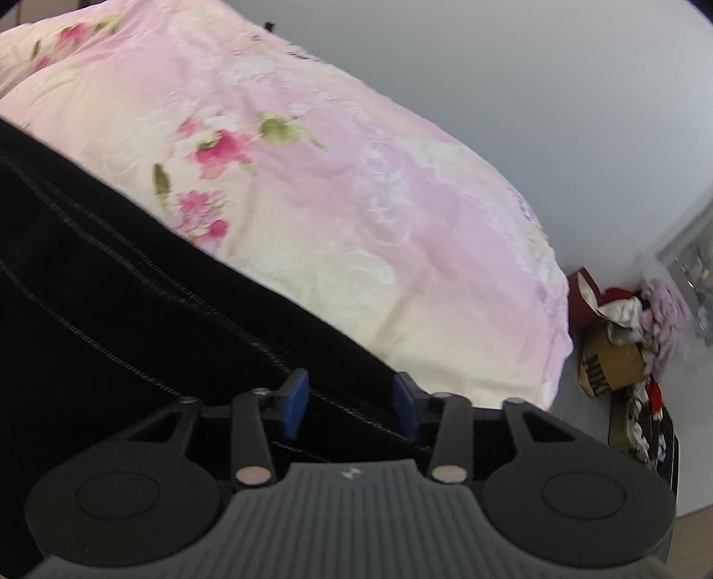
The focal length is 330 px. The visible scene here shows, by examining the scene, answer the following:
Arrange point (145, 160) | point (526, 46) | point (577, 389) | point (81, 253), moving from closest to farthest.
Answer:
1. point (81, 253)
2. point (145, 160)
3. point (526, 46)
4. point (577, 389)

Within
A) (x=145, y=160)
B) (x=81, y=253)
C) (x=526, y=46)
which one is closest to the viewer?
(x=81, y=253)

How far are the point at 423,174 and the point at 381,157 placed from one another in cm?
5.1

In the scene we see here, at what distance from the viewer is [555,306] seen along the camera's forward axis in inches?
12.62

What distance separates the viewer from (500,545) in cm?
3.7

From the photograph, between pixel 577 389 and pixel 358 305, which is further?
pixel 577 389

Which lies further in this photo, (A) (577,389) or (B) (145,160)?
(A) (577,389)

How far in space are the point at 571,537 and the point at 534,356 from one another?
253 millimetres

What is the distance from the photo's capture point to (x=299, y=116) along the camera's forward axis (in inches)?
12.90

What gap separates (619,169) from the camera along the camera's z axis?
104.7 centimetres

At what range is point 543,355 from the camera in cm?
26.3

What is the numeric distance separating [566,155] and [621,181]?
0.993ft

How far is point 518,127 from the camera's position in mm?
1188

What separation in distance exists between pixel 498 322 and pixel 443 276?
62 mm

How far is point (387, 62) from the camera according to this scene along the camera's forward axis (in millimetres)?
1242

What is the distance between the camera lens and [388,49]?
1.193m

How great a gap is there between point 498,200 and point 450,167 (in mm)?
76

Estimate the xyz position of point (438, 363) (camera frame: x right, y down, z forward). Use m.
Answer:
(0.059, 0.043, 0.228)

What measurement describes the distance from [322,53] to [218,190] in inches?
62.03

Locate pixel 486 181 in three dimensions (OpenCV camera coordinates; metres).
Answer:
(0.184, -0.170, 0.415)

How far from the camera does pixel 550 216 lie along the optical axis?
4.498ft

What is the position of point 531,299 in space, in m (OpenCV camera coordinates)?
(0.175, -0.004, 0.297)

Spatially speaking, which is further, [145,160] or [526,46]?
[526,46]
